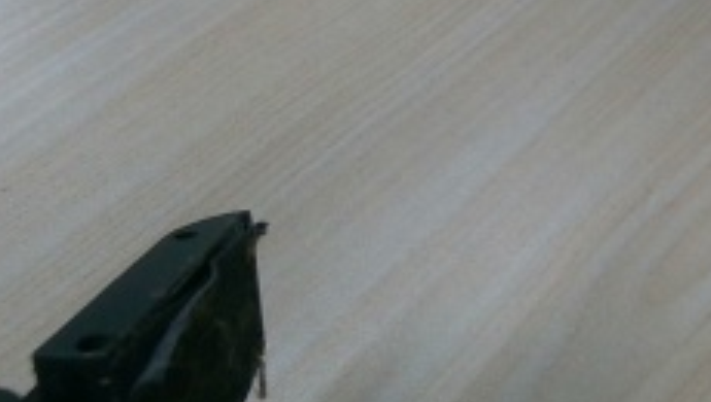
Q1. Okay, the surface at (310, 233) versus the surface at (125, 54): which one's closer to the camera?
A1. The surface at (310, 233) is in front.

Q2. Length of the straight line joining the surface at (60, 211) and the surface at (125, 54)? [millimetres] No need to be exact.
A2. roughly 45 mm

Q3. What's the depth of the surface at (366, 344) in this frame? [millimetres] No need to be exact.
A3. 135 mm, roughly.

Q4. Can you see whether the surface at (341, 372) or the surface at (387, 60) is farther from the camera?
A4. Looks like the surface at (387, 60).

Q5. How far would I have to move to get from the surface at (366, 344) to the surface at (341, 372) in a straight line? [millimetres] No need to be exact.
A5. Looks like 7 mm.

Q6. From where this photo was taken, how far away is the surface at (60, 211)? [millimetres] No need to be exact.
A6. Approximately 158 mm.

